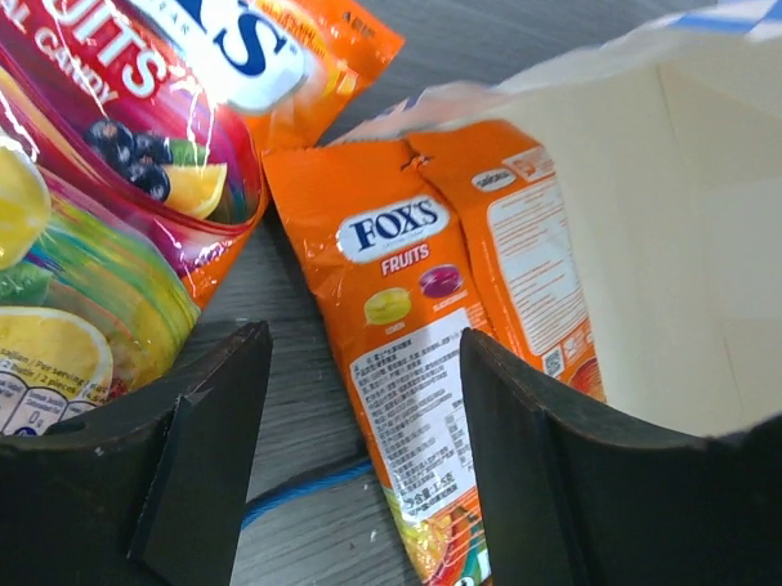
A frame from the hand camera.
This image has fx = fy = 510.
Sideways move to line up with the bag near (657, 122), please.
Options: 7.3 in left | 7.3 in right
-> 7.3 in right
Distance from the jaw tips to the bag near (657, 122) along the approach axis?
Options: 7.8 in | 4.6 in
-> 7.8 in
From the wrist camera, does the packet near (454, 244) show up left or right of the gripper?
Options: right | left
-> right
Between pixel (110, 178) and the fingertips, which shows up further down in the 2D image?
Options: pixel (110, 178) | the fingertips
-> the fingertips
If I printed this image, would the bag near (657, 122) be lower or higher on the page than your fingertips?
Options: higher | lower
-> higher
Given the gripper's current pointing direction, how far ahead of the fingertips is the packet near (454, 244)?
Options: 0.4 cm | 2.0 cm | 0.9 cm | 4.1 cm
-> 4.1 cm
